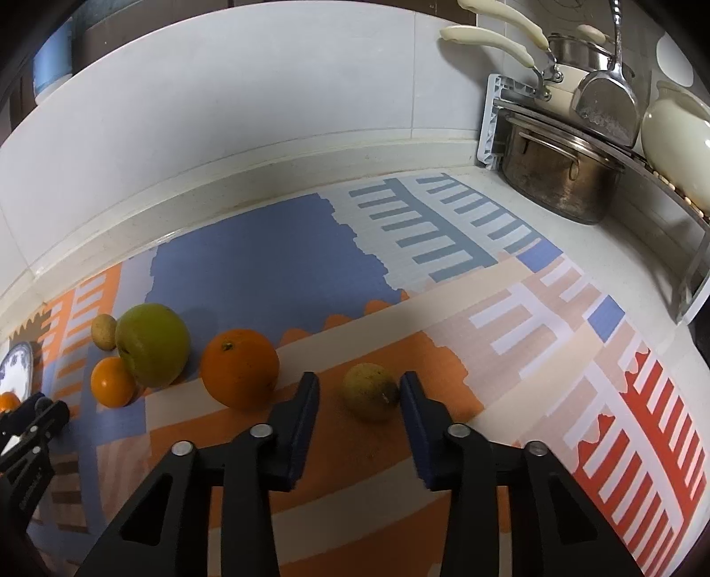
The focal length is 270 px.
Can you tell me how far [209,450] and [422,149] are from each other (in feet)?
1.29

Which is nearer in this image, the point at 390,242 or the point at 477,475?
the point at 477,475

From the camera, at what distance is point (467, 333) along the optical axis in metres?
0.16

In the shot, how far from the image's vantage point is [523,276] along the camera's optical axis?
0.19 metres

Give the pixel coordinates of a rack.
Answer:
[692,266]

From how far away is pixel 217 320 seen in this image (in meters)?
0.17

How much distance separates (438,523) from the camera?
88 millimetres

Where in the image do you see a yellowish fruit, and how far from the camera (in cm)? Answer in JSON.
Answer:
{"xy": [370, 392], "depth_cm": 11.5}

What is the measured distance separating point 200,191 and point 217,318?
0.560ft

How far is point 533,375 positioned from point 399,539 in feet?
0.38

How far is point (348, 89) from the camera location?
9.69 inches

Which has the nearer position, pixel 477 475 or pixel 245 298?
pixel 477 475

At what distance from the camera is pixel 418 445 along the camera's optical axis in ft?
0.26

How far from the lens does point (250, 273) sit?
0.654 feet

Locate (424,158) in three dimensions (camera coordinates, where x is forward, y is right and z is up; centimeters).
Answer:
(33.8, 9.2, 20.7)

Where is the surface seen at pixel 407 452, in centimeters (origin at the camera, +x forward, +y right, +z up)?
(11.3, 2.2, -6.8)

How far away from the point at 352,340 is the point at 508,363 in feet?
0.31

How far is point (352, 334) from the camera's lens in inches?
6.32
